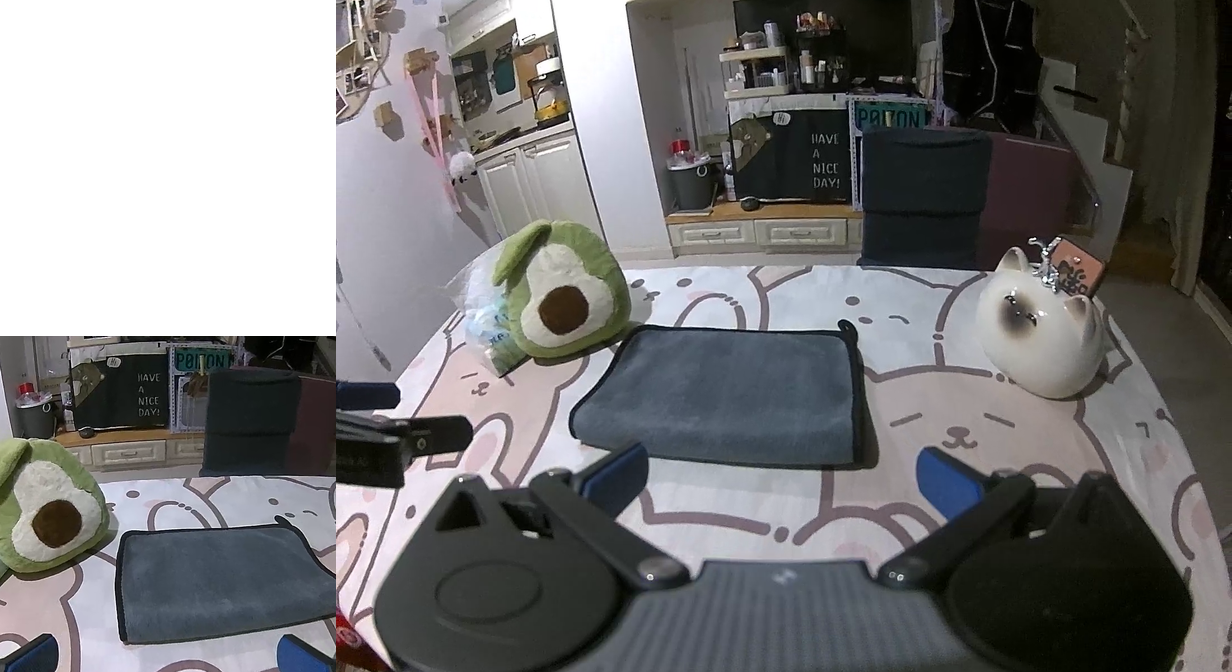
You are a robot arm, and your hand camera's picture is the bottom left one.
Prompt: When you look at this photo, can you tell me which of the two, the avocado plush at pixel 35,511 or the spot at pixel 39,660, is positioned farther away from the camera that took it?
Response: the avocado plush at pixel 35,511

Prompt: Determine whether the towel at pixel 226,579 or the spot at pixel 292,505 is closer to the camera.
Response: the towel at pixel 226,579

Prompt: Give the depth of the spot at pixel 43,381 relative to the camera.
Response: 2216 mm

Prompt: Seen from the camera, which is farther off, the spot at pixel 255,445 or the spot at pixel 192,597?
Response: the spot at pixel 255,445

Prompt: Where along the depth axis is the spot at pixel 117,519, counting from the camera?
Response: 544 mm

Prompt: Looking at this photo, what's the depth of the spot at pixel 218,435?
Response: 1247 mm

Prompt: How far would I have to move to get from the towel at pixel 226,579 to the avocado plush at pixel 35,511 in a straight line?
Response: 267 mm

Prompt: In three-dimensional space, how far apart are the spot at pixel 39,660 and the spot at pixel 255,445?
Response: 1292 mm

